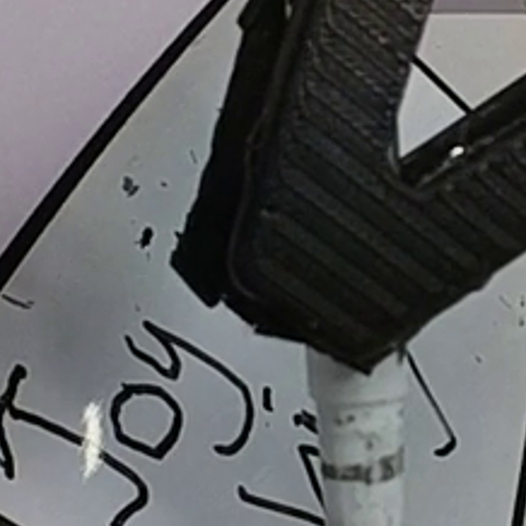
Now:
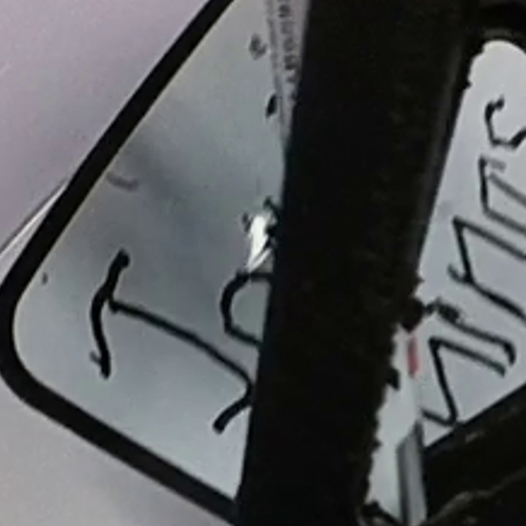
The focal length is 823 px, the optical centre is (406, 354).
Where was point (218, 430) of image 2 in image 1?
out of view
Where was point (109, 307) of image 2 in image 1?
[10, 414]
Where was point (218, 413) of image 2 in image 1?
[114, 515]
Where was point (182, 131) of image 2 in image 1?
[71, 256]
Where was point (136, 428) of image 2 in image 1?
out of view
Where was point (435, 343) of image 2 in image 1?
[305, 451]
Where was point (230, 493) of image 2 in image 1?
out of view
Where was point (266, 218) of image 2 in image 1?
[146, 338]
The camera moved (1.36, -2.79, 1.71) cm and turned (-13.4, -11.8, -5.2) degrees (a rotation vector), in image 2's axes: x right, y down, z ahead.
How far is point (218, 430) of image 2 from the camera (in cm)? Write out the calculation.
Same point in image 1: out of view, so can't triangulate
Depth ≈ 20.2 cm
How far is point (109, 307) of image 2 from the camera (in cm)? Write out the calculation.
Same point in image 1: (10, 414)
Lens distortion: too large to triangulate
Depth ≈ 19.0 cm
